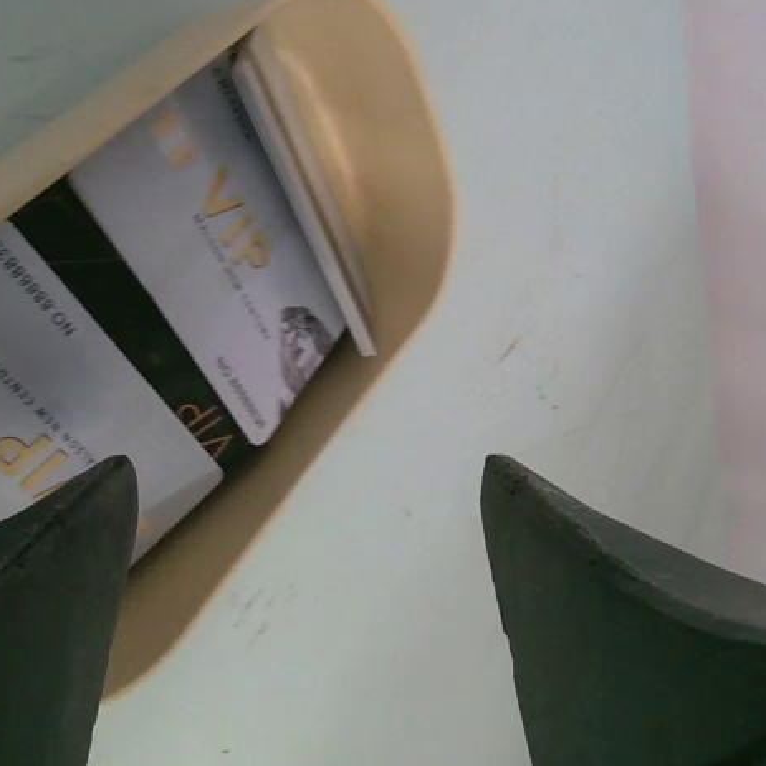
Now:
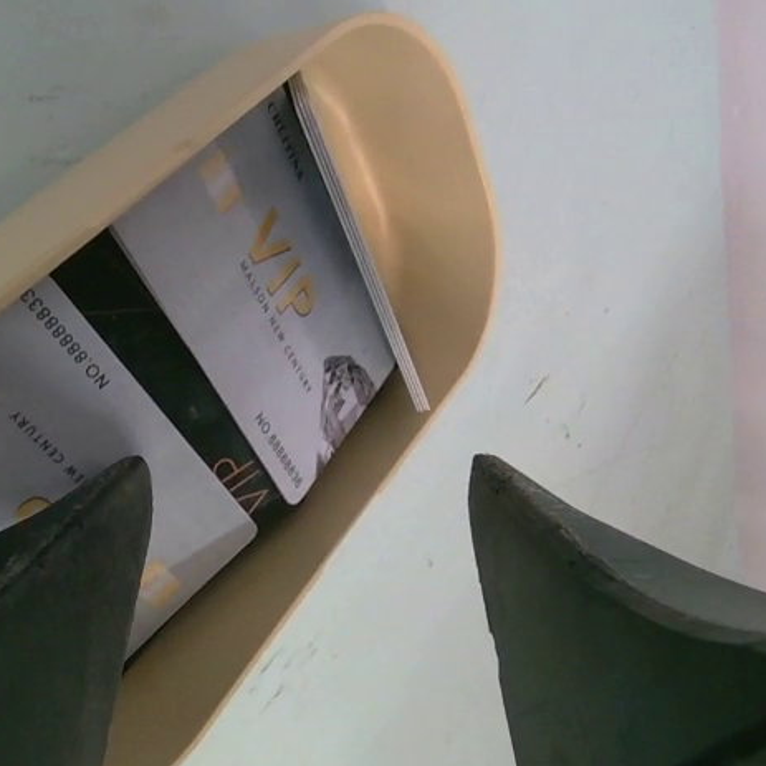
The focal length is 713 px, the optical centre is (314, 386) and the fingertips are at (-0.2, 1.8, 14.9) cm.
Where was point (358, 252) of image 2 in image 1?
[298, 208]
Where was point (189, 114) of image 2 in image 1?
[157, 67]
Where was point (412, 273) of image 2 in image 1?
[378, 231]
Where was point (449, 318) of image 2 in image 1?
[408, 274]
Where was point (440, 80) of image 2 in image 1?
[393, 42]
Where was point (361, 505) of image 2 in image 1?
[321, 445]
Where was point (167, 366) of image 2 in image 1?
[130, 313]
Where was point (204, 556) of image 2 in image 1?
[175, 500]
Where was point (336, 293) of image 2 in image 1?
[290, 247]
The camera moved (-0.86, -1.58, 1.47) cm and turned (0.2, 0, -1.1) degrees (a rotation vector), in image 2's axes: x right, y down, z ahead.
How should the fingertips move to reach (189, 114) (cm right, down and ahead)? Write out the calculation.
Match in image 1: (157, 67)
Lens distortion: small
Without the rotation = (157, 67) rotated by (-0.2, 0, 1.1) degrees = (163, 67)
Parallax in y = 67 - 114 = -47 px
Pixels from centre = 67 - 386 = -319 px
Depth = (focal length * move down - pixels from centre * move ahead) / parallax = (713 * (-1.58) - (-319) * 1.47) / (-47) = (-1126.54 - (-468.93)) / (-47) = -657.61 / (-47) = 14.0 cm
Right of the camera = (x - centre x) * depth / focal length = (189 - 314) * 14.0 / 713 = -2.5 cm
Down from the camera = (y - centre y) * depth / focal length = (114 - 386) * 14.0 / 713 = -5.3 cm
Offset = (right, down, depth) - fingertips = (-2.5, -5.3, 14.0) - (-0.2, 1.8, 14.9) = (-2.3, -7.1, -0.9) cm
Would the fingertips close on that exact spot? no
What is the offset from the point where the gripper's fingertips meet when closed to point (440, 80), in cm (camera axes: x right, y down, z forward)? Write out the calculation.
Match in image 1: (393, 42)
Lens distortion: small
Without the rotation = (393, 42) rotated by (-0.2, 0, 1.1) degrees = (399, 47)
Parallax in x = 399 - 440 = -41 px
Pixels from centre = 399 - 314 = 85 px
Depth = (focal length * move right - pixels from centre * move ahead) / parallax = (713 * (-0.86) - 85 * 1.47) / (-41) = (-613.18 - 124.95) / (-41) = -738.13 / (-41) = 18.0 cm
Right of the camera = (x - centre x) * depth / focal length = (440 - 314) * 18.0 / 713 = 3.2 cm
Down from the camera = (y - centre y) * depth / focal length = (80 - 386) * 18.0 / 713 = -7.7 cm
Offset = (right, down, depth) - fingertips = (3.2, -7.7, 18.0) - (-0.2, 1.8, 14.9) = (3.4, -9.5, 3.1) cm
Would the fingertips close on that exact spot? no
